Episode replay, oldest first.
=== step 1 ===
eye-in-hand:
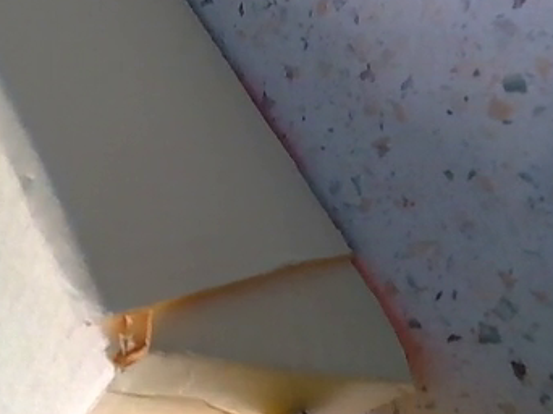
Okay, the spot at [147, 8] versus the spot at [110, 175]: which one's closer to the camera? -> spot at [110, 175]
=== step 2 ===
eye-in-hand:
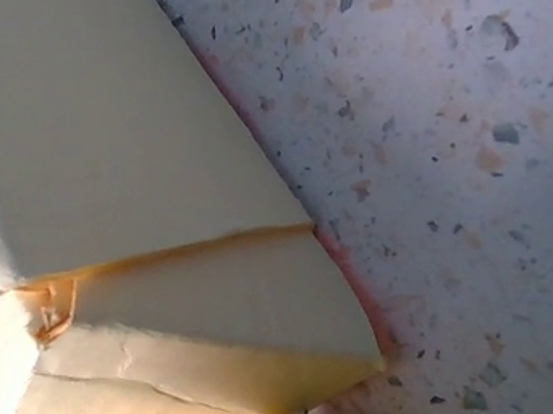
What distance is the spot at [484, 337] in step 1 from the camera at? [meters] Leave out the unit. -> 0.081
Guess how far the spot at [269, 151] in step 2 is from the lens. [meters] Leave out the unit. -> 0.093
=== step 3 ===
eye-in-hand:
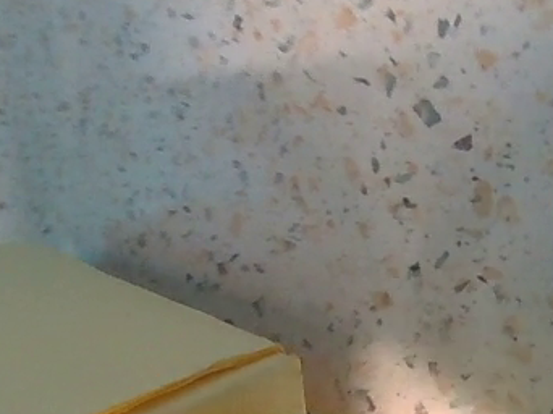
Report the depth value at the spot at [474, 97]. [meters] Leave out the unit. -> 0.091
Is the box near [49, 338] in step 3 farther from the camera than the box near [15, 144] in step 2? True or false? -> True
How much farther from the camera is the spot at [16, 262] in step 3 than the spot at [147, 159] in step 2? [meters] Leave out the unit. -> 0.076
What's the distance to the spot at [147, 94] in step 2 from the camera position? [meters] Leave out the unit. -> 0.084
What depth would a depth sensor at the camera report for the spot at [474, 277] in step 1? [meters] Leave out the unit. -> 0.081
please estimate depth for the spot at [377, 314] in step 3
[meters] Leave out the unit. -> 0.108
